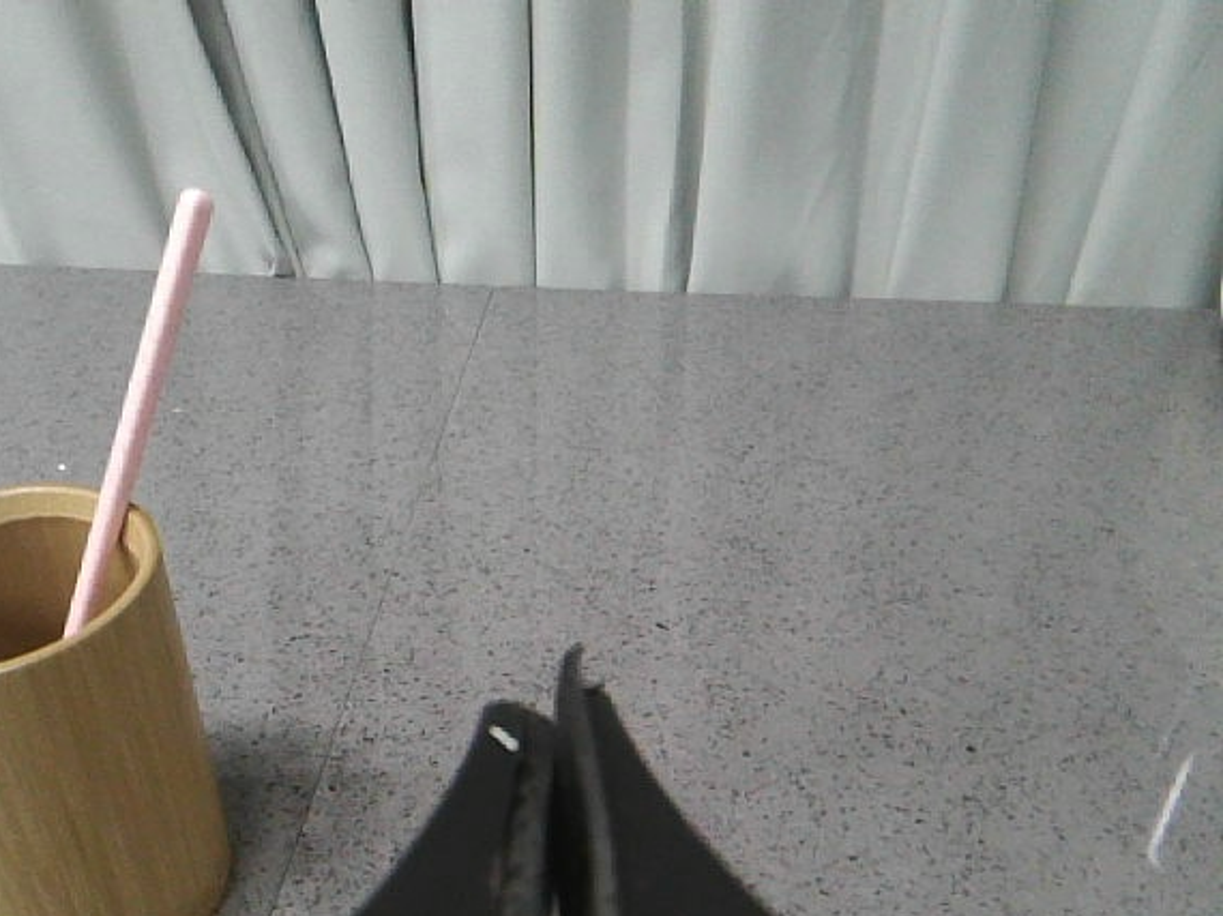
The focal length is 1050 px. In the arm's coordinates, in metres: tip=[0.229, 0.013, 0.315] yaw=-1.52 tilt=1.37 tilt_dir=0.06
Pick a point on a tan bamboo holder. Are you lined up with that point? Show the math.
Tan bamboo holder: pixel (33, 743)
Where the gripper would land if it went straight down: below the image
Offset right in the image ≈ -0.129 m
Offset up in the image ≈ 0.105 m
Image right, in the arm's axes = (cos(yaw), sin(yaw)) = (cos(-1.52), sin(-1.52)) = (0.051, -0.999)
Image up, in the arm's axes = (-sin(yaw), cos(yaw)) = (0.999, 0.051)
Move = offset right × image right + offset up × image up = -0.129 × (0.051, -0.999) + 0.105 × (0.999, 0.051) = (0.098, 0.134) m
New position = tip + move = (0.229, 0.013) + (0.098, 0.134) = (0.327, 0.147) m
Distance to move = √(0.098² + 0.134²) = 0.166 m
Lined up (within 0.02 m)? 0.166 ≥ 0.02, so no
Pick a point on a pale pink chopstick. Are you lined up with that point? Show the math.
Pale pink chopstick: pixel (136, 406)
Where the gripper would land if it went straight down: below the image
Offset right in the image ≈ -0.110 m
Offset up in the image ≈ 0.168 m
Image right, in the arm's axes = (cos(yaw), sin(yaw)) = (cos(-1.52), sin(-1.52)) = (0.051, -0.999)
Image up, in the arm's axes = (-sin(yaw), cos(yaw)) = (0.999, 0.051)
Move = offset right × image right + offset up × image up = -0.110 × (0.051, -0.999) + 0.168 × (0.999, 0.051) = (0.162, 0.118) m
New position = tip + move = (0.229, 0.013) + (0.162, 0.118) = (0.391, 0.131) m
Distance to move = √(0.162² + 0.118²) = 0.200 m
Lined up (within 0.02 m)? 0.200 ≥ 0.02, so no
